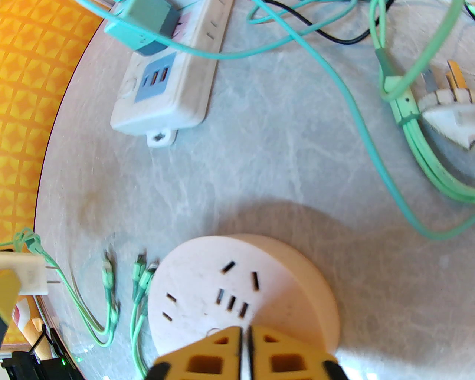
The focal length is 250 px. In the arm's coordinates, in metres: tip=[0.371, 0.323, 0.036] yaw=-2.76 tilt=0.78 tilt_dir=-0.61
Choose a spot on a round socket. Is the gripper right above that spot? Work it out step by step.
Round socket: at (241, 293)
Where the gripper would land: (247, 323)
Gap right in the picture ~ -0.003 m
Gap up in the picture ~ 0.013 m
Picture right, in the arm's axes = (cos(yaw), sin(yaw)) = (cos(-2.76), sin(-2.76)) = (-0.928, -0.372)
Picture up, in the arm's axes = (-sin(yaw), cos(yaw)) = (0.372, -0.928)
Move = gap right * picture right + gap up * picture up = -0.003 * (-0.928, -0.372) + 0.013 * (0.372, -0.928) = (0.008, -0.011) m
New position = tip + move = (0.371, 0.323) + (0.008, -0.011) = (0.379, 0.312) m
Length of the move = sqrt(0.008**2 + (-0.011)**2) = 0.014 m
Lined up (within 0.02 m)? 0.014 < 0.02, so yes
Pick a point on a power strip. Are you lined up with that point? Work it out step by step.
Power strip: at (167, 92)
Where the gripper would land: (247, 323)
Gap right in the picture ~ -0.051 m
Gap up in the picture ~ 0.120 m
Picture right, in the arm's axes = (cos(yaw), sin(yaw)) = (cos(-2.76), sin(-2.76)) = (-0.928, -0.372)
Picture up, in the arm's axes = (-sin(yaw), cos(yaw)) = (0.372, -0.928)
Move = gap right * picture right + gap up * picture up = -0.051 * (-0.928, -0.372) + 0.120 * (0.372, -0.928) = (0.092, -0.092) m
New position = tip + move = (0.371, 0.323) + (0.092, -0.092) = (0.463, 0.231) m
Length of the move = sqrt(0.092**2 + (-0.092)**2) = 0.130 m
Lined up (within 0.02 m)? 0.130 >= 0.02, so no
